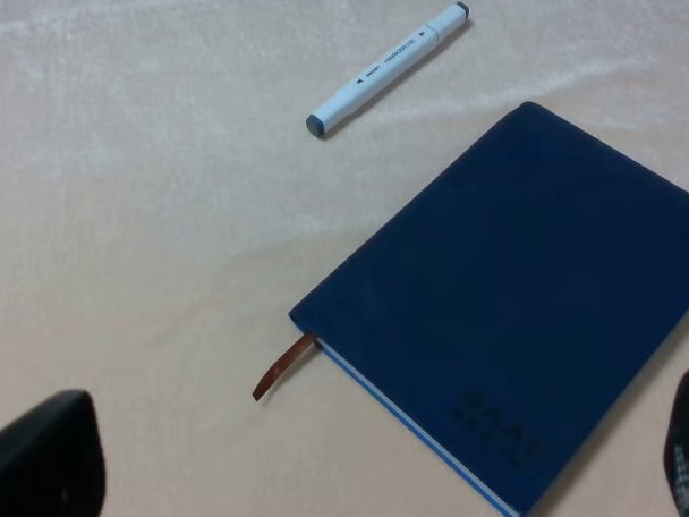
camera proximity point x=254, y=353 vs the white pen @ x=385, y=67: point x=254, y=353
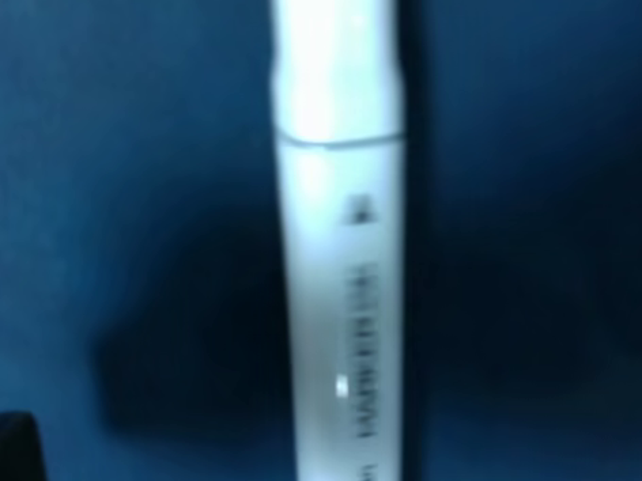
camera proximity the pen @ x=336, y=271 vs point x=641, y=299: pen @ x=336, y=271
